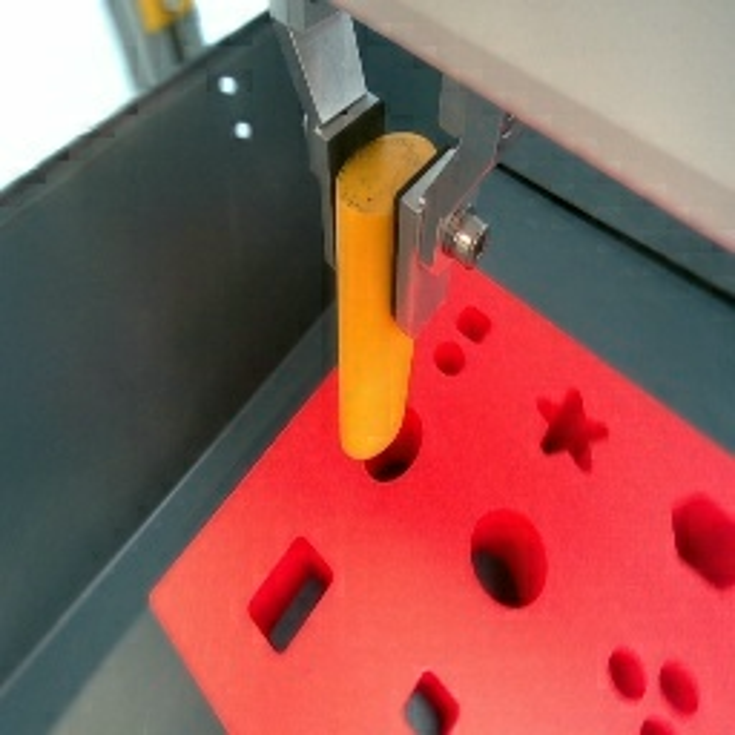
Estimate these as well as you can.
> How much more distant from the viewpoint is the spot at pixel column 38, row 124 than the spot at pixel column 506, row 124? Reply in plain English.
Roughly 0.153 m.
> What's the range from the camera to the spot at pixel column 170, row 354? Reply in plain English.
Approximately 0.257 m.
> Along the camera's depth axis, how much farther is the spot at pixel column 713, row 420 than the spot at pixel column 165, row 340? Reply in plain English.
The spot at pixel column 713, row 420 is farther by 0.040 m.
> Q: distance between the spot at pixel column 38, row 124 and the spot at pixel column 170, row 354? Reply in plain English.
Roughly 0.121 m in a straight line.
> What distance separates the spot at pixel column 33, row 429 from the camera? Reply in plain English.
Estimated at 0.213 m.
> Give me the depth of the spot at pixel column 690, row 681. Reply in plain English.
Roughly 0.184 m.
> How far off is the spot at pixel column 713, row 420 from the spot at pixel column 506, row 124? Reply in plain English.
Straight line: 0.287 m.
